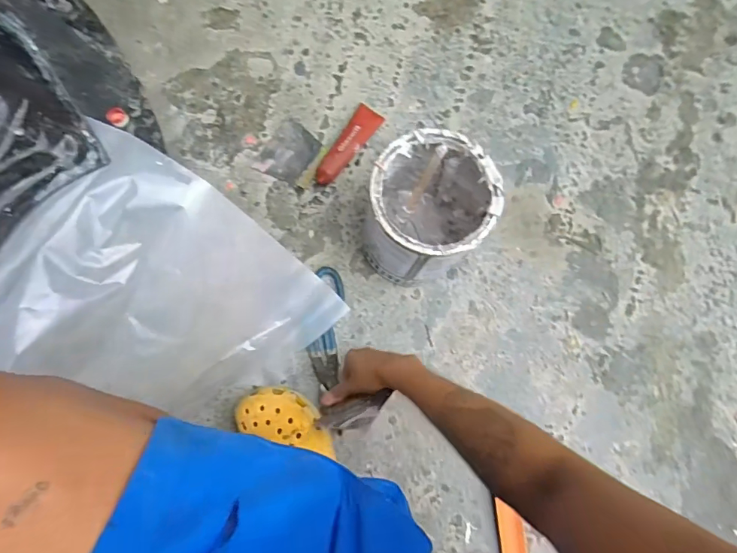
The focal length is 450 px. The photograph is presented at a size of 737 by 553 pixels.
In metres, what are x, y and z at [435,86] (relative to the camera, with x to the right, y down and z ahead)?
(0.118, -0.337, 0.799)

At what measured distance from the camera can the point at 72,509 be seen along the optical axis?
9.95 inches

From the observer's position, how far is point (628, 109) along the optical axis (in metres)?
0.806

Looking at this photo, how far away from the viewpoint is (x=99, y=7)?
30.57 inches

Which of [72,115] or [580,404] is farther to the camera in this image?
[580,404]

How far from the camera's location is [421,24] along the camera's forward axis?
2.678 feet

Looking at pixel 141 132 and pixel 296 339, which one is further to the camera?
pixel 296 339

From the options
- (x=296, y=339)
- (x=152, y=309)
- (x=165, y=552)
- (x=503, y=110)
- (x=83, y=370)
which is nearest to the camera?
(x=165, y=552)

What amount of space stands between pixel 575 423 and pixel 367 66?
69.2cm

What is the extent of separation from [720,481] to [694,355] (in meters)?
0.199

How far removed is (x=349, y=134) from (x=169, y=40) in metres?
0.362

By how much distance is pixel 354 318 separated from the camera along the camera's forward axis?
2.366ft

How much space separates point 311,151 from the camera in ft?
2.484

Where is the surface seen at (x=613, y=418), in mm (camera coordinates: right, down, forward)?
(391, 228, 721)

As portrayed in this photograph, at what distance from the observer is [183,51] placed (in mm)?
780

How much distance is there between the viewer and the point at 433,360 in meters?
0.724

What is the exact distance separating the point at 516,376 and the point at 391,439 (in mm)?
221

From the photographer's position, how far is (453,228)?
2.414 feet

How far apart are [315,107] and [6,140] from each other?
0.452m

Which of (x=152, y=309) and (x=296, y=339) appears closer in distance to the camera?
(x=152, y=309)

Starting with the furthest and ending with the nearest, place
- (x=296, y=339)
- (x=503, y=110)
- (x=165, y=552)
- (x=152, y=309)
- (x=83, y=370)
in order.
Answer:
(x=503, y=110) → (x=296, y=339) → (x=152, y=309) → (x=83, y=370) → (x=165, y=552)

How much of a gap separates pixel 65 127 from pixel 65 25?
109 millimetres

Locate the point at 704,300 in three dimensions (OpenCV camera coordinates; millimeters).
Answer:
(561, 41, 753)
